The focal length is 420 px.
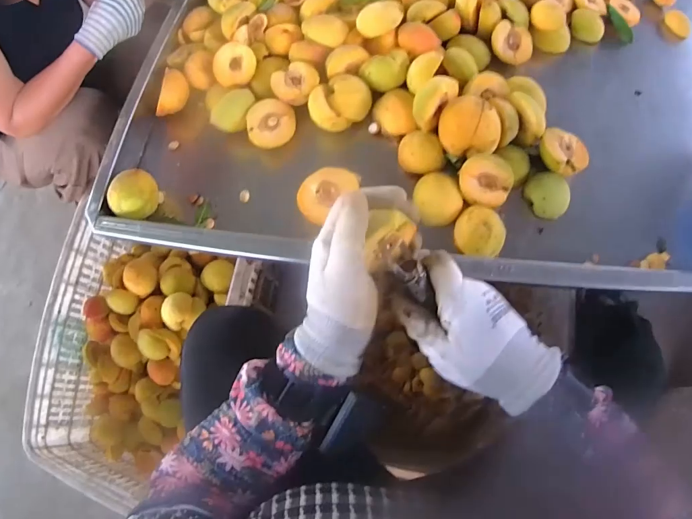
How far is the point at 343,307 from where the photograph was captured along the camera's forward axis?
287 millimetres

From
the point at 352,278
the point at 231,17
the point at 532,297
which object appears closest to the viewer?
the point at 352,278

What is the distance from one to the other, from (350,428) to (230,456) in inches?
3.99

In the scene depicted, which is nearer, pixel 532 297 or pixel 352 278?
pixel 352 278

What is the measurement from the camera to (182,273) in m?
0.686

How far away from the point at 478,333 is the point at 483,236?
0.154 m

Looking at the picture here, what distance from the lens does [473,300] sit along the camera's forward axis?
300 mm

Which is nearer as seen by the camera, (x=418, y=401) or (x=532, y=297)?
(x=418, y=401)

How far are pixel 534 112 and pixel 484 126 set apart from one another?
0.077 metres

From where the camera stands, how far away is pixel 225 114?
1.528 feet

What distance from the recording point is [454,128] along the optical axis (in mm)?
418

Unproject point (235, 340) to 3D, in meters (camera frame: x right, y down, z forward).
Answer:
(-0.115, 0.086, 0.421)

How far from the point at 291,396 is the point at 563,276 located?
0.277 meters

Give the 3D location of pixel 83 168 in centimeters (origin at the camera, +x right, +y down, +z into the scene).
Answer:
(-44.9, -14.6, 59.5)

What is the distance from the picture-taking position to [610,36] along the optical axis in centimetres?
49.6

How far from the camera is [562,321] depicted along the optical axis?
534 millimetres

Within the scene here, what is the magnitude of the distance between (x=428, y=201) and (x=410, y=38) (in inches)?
8.62

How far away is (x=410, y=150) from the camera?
448mm

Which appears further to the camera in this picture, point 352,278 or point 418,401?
point 418,401

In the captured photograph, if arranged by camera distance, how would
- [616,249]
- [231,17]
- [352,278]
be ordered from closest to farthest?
[352,278], [616,249], [231,17]

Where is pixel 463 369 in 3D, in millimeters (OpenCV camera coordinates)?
(87, 82, 294)

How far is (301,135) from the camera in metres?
0.506

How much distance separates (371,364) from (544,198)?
33.5 centimetres
